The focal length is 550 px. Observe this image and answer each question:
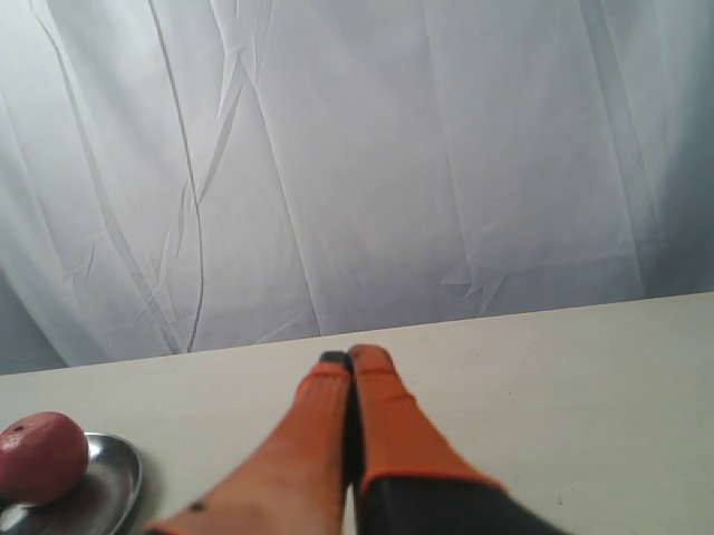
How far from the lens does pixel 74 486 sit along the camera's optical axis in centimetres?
51.2

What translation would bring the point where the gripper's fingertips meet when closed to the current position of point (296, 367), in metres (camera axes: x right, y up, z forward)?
(-0.072, -0.117, 0.549)

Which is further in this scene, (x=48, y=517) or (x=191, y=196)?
(x=191, y=196)

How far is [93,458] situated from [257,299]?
0.376 meters

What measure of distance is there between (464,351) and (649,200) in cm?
33.5

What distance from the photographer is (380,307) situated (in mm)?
854

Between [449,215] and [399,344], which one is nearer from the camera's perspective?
[399,344]

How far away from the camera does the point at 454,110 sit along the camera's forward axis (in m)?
0.743

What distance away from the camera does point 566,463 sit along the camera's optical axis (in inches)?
17.01

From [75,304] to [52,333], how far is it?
8.2 cm

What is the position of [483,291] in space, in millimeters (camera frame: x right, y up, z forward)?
(189, -69, 812)

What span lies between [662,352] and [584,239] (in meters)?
0.240

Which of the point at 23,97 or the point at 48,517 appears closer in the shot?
the point at 48,517

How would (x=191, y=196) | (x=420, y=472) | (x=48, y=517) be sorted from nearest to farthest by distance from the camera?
(x=420, y=472) → (x=48, y=517) → (x=191, y=196)

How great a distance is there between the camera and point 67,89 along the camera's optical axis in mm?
837

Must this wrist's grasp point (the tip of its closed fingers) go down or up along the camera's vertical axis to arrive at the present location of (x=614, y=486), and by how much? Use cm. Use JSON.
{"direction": "down", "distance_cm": 14.2}

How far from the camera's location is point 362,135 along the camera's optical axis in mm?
777

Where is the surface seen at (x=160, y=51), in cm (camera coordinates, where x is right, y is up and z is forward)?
(-28.0, 27.7, 79.4)

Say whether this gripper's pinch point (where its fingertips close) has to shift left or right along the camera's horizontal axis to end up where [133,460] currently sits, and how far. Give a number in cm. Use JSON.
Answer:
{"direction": "left", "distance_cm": 20.8}

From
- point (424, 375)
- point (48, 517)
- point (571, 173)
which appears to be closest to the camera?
point (48, 517)

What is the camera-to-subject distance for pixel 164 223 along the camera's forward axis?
34.75 inches

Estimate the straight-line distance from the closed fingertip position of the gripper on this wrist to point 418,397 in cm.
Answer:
45.6

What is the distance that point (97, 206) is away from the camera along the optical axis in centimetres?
89.3

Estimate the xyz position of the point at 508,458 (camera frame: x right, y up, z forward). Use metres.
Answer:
(0.124, -0.173, 0.448)

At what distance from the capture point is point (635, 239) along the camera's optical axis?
0.747 m

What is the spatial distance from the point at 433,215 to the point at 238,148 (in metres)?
0.305

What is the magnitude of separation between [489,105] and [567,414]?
16.32 inches
